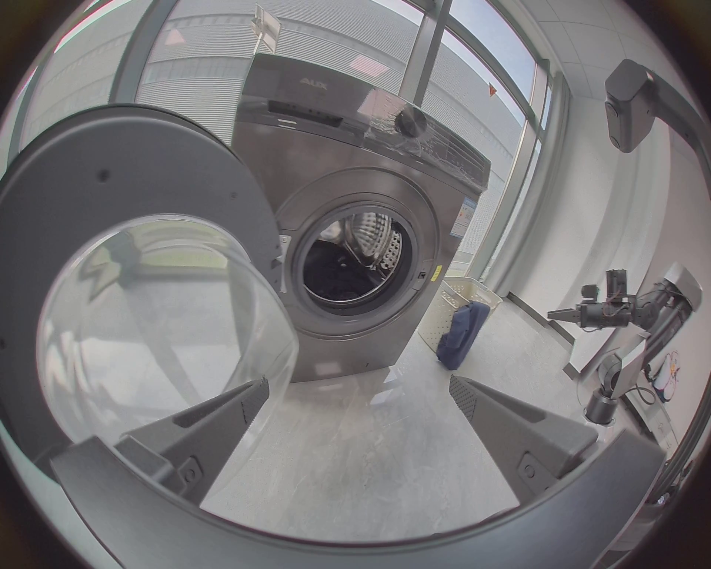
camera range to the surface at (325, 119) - 9.7 inches
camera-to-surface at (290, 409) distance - 21.2 inches
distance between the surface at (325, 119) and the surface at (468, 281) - 44.6 inches
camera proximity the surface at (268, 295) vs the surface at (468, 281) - The surface at (268, 295)
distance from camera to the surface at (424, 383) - 29.8 inches
